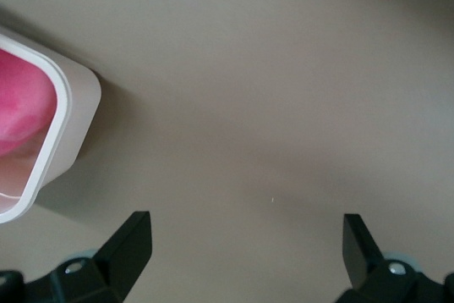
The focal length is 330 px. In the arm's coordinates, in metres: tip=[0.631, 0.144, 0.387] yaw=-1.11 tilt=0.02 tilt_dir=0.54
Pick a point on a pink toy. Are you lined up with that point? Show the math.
Pink toy: pixel (27, 89)
Going straight down, the gripper lands at: (264, 117)
Gap right in the picture ≈ -0.321 m
Gap up in the picture ≈ 0.058 m
Picture right, in the arm's axes = (cos(yaw), sin(yaw)) = (cos(-1.11), sin(-1.11)) = (0.445, -0.896)
Picture up, in the arm's axes = (-sin(yaw), cos(yaw)) = (0.896, 0.445)
Move = gap right × picture right + gap up × picture up = -0.321 × (0.445, -0.896) + 0.058 × (0.896, 0.445) = (-0.091, 0.313) m
Target = tip + move = (0.631, 0.144) + (-0.091, 0.313) = (0.540, 0.457) m
Length of the move = √((-0.091)² + 0.313²) = 0.326 m
Lined up (within 0.02 m)? 0.326 ≥ 0.02, so no
